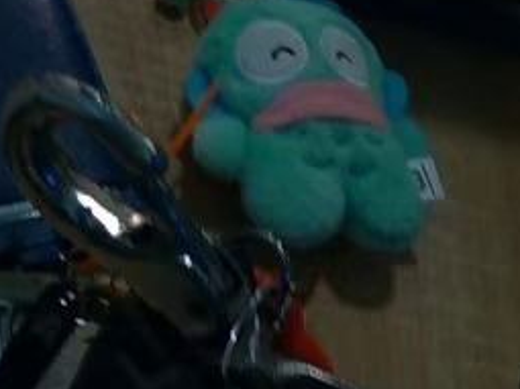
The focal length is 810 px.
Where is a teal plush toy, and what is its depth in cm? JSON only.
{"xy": [308, 125], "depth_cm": 25.3}
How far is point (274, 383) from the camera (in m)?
0.111
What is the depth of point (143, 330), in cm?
12.0
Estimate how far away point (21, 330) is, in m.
0.212
